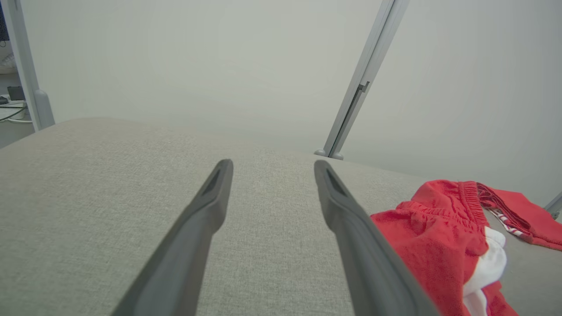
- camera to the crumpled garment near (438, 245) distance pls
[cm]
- 17.7 centimetres
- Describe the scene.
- Two dark gripper fingers reach over a plain greyish-beige surface. A crumpled red and white piece of fabric lies on the right. Behind it are a pale wall or panel and a slanted metal post.
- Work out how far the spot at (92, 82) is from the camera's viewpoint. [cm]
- 66.3 centimetres
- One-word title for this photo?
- Laundry
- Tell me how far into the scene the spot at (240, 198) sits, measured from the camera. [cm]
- 28.8 centimetres
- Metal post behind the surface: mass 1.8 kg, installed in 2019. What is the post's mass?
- 1.8 kg
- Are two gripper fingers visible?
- Yes, two dark fingers reach in from the bottom of the photo.
